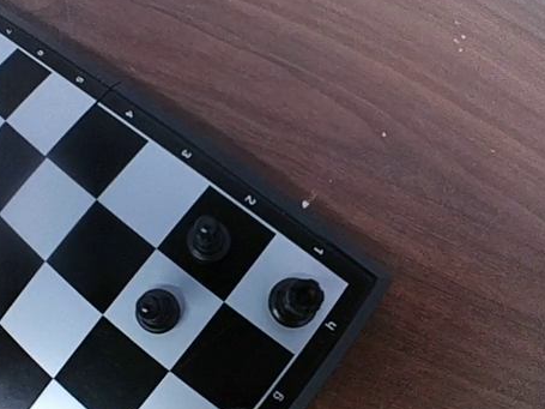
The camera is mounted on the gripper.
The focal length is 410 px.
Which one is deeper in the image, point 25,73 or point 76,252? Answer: point 25,73
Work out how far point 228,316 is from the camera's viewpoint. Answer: 139 millimetres
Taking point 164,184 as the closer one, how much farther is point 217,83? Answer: 36 millimetres
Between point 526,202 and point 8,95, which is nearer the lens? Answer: point 8,95
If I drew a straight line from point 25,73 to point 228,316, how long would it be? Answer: 147 millimetres
